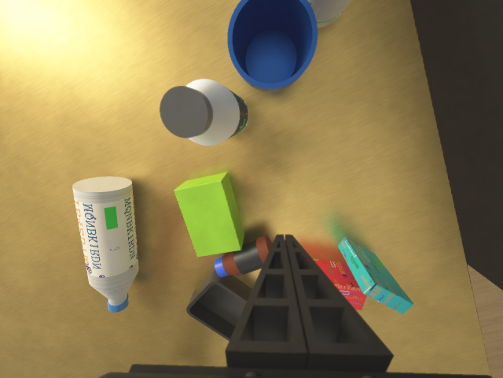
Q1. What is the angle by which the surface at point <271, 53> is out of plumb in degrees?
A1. 90

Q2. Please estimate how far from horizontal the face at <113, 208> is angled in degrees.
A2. 51

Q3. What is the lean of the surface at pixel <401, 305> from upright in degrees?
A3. 90

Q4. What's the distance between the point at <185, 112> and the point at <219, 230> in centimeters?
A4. 19.2

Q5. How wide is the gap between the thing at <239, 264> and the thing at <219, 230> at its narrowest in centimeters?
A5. 0.6

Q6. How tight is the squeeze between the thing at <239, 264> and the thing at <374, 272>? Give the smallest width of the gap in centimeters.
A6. 9.5

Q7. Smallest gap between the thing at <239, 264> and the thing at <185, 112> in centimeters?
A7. 15.1

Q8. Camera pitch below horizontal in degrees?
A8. 71

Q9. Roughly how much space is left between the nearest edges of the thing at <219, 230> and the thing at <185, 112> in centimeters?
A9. 5.2

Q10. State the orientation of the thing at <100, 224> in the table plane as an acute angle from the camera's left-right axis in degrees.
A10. 84

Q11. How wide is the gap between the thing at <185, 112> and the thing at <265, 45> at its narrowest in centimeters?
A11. 1.6

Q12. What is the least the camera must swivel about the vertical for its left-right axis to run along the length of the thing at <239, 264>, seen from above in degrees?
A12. 26

